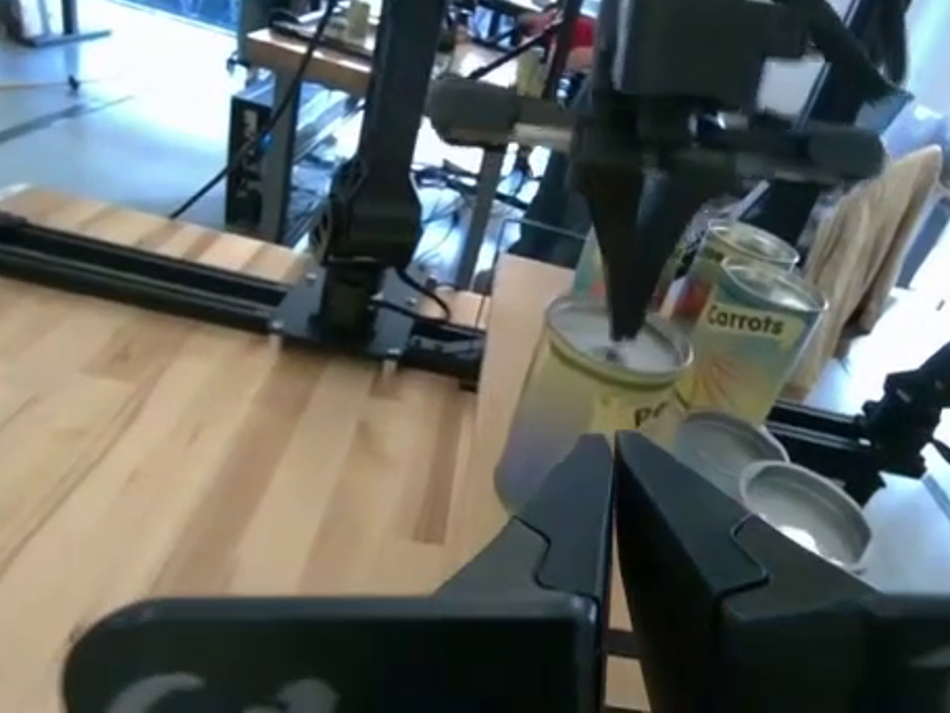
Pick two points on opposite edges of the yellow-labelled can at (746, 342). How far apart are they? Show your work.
Physical size: about 6.5 cm
Edges: (698, 320), (795, 365)
Size in pixels = sqrt((795 - 698)^2 + (365 - 320)^2) = 107 px
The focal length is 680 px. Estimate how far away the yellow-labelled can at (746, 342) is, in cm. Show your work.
Distance from the camera = focal length * physical size / size in pixels = 680 * 6.5 / 107 = 41.3 cm
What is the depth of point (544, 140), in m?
0.282
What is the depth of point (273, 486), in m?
0.488
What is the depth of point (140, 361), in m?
0.560
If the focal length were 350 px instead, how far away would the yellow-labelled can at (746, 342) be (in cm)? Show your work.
Distance from the camera = focal length * physical size / size in pixels = 350 * 6.5 / 107 = 21.3 cm
